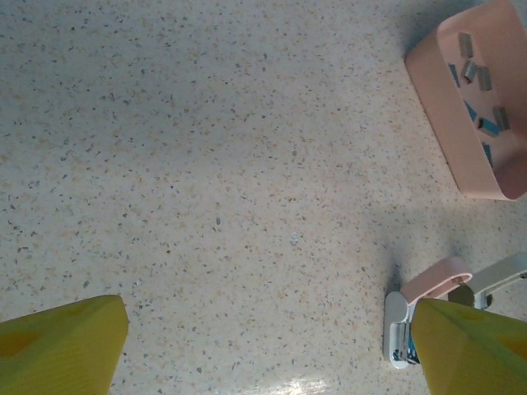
> Distance the end effector must still advance to draw even with the stapler at (398, 327)? Tell me briefly.
12.8 cm or so.
> Is the stapler at (398, 327) positioned to the left or right of the gripper in this frame? Tell me briefly.
Right for the stapler at (398, 327).
> In the picture from the camera on the wrist, what's the up/down difference between the stapler at (398, 327) and the gripper's direction line? Tell me briefly.
Approximately 15.2 cm down.
